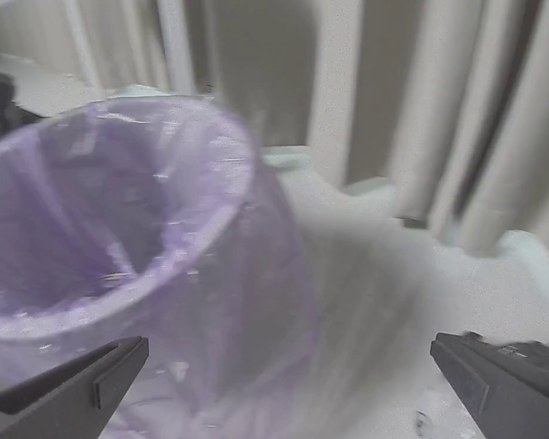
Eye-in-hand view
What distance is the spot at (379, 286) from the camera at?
roughly 0.386 m
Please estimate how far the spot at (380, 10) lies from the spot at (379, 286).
roughly 0.345 m
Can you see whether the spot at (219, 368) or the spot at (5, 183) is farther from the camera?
the spot at (5, 183)
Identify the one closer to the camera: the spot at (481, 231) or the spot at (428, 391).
the spot at (428, 391)
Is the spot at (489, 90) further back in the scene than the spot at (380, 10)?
no
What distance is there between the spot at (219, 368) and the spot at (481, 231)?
roughly 0.365 m
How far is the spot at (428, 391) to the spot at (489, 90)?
roughly 0.303 m
